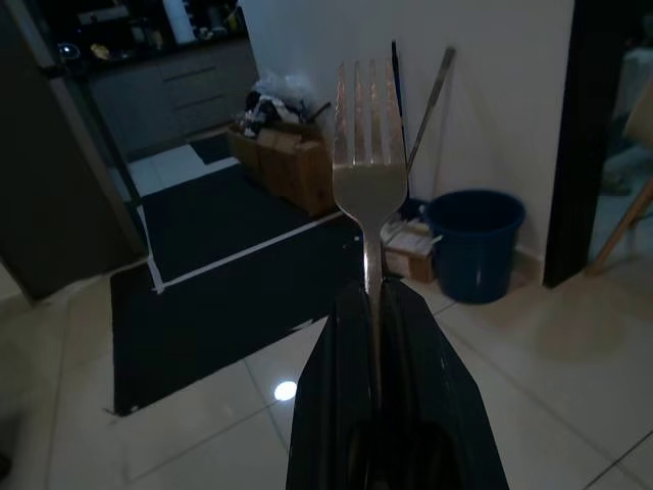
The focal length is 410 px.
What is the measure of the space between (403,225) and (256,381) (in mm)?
784

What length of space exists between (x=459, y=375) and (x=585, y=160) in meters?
1.197

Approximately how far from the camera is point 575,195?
43.65 inches

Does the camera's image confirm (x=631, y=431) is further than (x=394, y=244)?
No

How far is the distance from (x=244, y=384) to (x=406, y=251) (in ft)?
2.104

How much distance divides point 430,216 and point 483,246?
0.670 feet

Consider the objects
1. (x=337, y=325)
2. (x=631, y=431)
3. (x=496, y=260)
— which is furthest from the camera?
(x=496, y=260)

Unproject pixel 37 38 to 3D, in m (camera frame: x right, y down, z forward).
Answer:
(-1.016, -0.710, 1.452)

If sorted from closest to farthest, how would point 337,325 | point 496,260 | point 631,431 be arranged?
point 337,325 → point 631,431 → point 496,260

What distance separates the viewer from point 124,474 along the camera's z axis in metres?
1.005

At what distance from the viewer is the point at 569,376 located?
990 millimetres

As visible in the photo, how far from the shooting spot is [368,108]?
0.136m

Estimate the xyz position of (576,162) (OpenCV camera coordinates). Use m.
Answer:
(0.632, -0.199, 1.051)

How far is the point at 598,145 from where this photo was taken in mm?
1058

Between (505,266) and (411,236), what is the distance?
33.3 cm

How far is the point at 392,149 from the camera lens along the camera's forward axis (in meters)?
0.128

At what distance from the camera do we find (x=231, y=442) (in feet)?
3.345

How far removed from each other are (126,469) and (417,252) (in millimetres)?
991

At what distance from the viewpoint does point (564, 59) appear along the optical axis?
3.083 feet

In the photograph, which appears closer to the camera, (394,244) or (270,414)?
(270,414)

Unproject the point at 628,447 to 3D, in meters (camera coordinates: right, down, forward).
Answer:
(0.616, 0.423, 0.856)

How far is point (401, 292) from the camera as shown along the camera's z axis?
0.094 metres

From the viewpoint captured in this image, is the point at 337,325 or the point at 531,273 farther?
the point at 531,273
